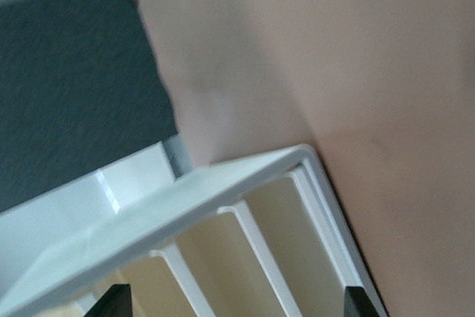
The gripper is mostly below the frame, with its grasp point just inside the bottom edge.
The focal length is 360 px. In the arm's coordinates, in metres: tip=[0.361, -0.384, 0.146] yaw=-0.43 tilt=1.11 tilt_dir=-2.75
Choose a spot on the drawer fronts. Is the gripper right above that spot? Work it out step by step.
Drawer fronts: at (267, 249)
Spot straight below the gripper: (437, 162)
Offset right in the image ≈ -0.070 m
Offset up in the image ≈ -0.112 m
Image right, in the arm's axes = (cos(yaw), sin(yaw)) = (cos(-0.43), sin(-0.43)) = (0.909, -0.417)
Image up, in the arm's axes = (-sin(yaw), cos(yaw)) = (0.417, 0.909)
Move = offset right · image right + offset up · image up = -0.070 · (0.909, -0.417) + (-0.112) · (0.417, 0.909) = (-0.110, -0.073) m
New position = tip + move = (0.361, -0.384) + (-0.110, -0.073) = (0.251, -0.457) m
Length of the move = √((-0.110)² + (-0.073)²) = 0.132 m
Lined up (within 0.02 m)? 0.132 ≥ 0.02, so no
